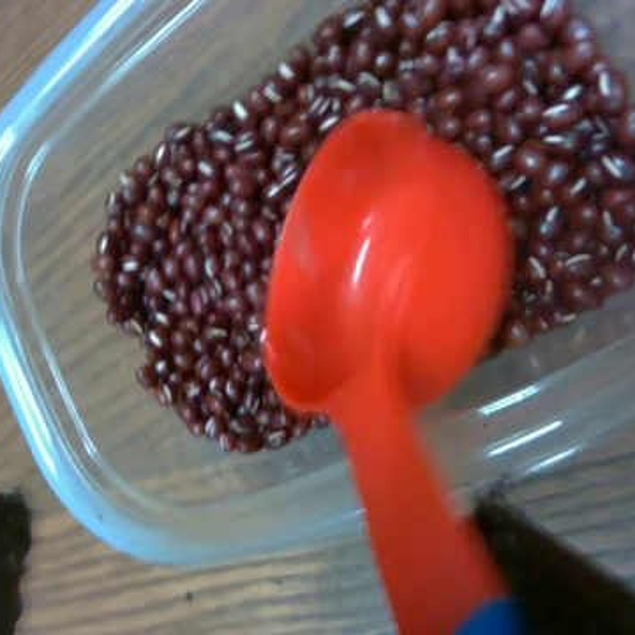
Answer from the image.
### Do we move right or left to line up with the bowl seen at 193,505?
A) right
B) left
B) left

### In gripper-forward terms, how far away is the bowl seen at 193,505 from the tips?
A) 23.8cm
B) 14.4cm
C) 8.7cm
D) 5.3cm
C) 8.7cm

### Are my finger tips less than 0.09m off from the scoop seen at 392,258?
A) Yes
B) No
A) Yes

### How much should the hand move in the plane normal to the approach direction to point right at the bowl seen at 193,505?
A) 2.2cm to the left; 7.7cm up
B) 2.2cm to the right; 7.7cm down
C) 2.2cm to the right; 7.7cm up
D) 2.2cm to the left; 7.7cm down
D) 2.2cm to the left; 7.7cm down

